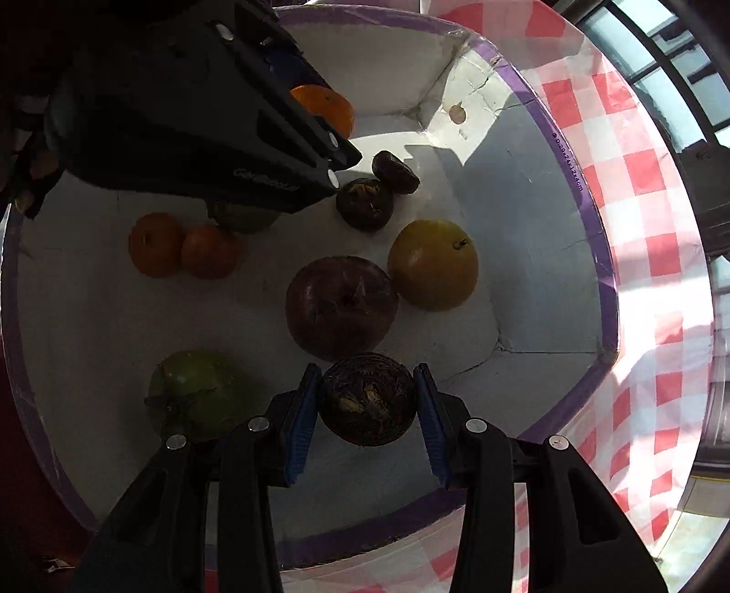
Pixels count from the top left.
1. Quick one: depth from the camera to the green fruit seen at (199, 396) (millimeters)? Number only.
127
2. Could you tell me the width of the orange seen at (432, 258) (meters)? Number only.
0.057
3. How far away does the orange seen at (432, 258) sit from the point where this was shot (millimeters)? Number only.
159
